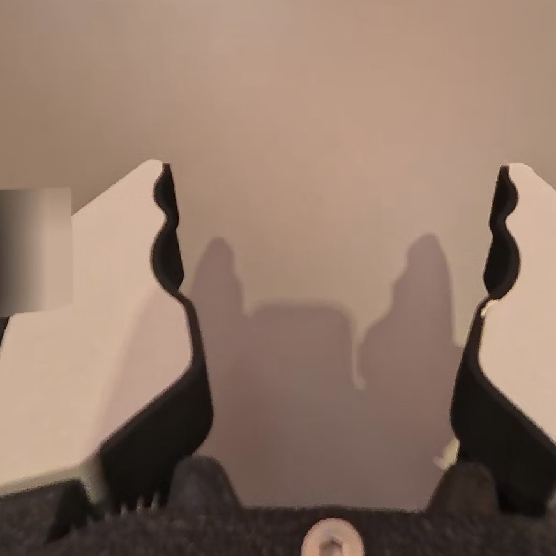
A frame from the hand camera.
(1) what's the real distance point (436, 495) to point (327, 187)
Roughly is fine. Tell me briefly.
Solution: Roughly 0.20 m in a straight line.
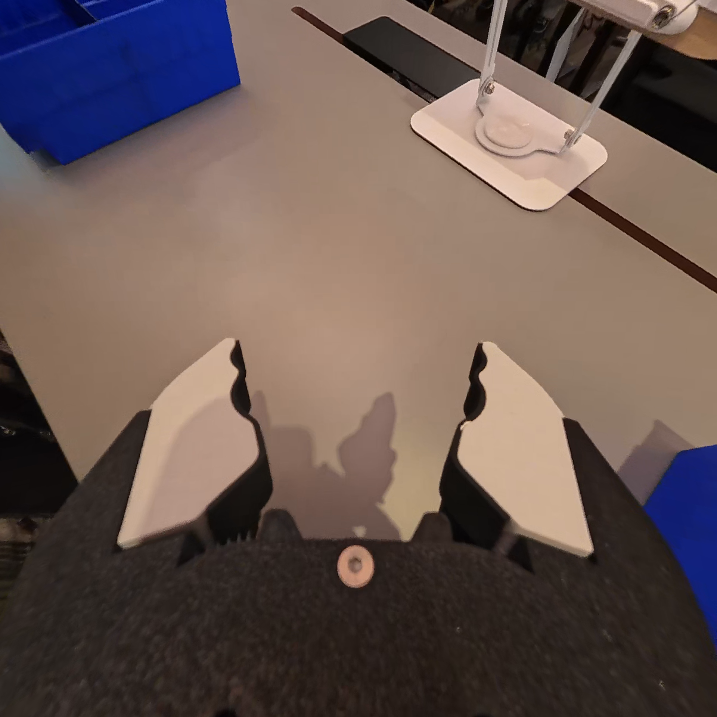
(2) what's the real distance the white stand @ (508, 155) to the bare grey counter @ (349, 240)
Roughly is fine. Tell me briefly.
Solution: Roughly 0.24 m in a straight line.
